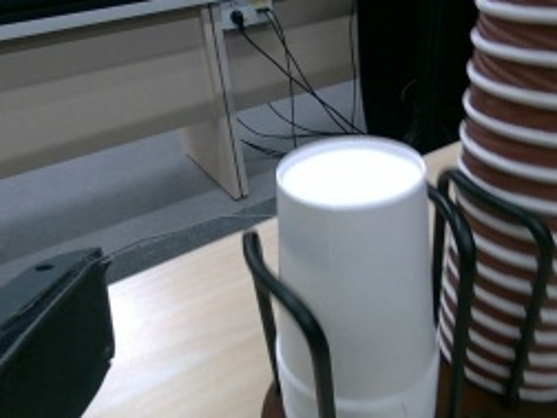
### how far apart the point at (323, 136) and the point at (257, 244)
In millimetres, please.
1915 mm

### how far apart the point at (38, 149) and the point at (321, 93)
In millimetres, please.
1048 mm

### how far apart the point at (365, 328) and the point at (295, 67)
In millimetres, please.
1536 mm

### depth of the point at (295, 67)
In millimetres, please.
1622 mm

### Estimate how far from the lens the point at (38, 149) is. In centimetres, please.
138.1 cm

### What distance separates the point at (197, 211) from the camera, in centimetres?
172.2 cm

